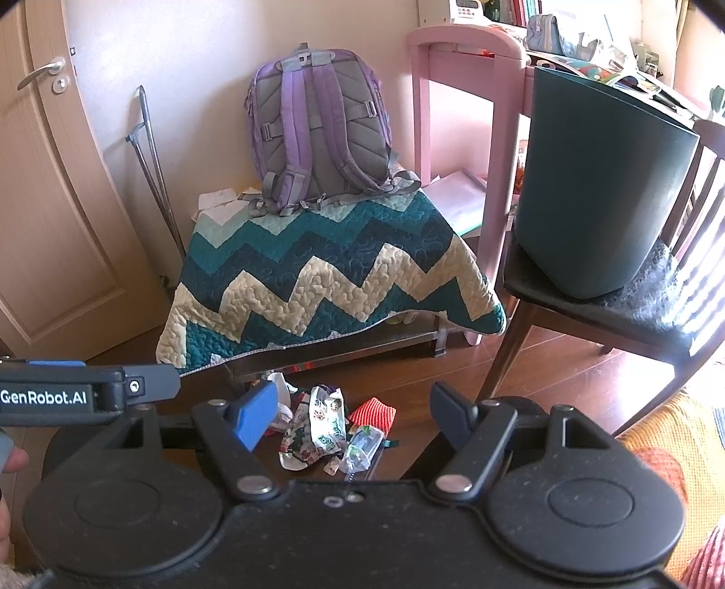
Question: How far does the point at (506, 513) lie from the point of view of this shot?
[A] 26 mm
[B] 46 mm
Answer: [B]

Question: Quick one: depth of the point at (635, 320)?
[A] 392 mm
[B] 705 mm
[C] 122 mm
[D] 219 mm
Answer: [A]

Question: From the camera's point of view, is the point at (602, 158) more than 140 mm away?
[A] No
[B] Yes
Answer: [B]

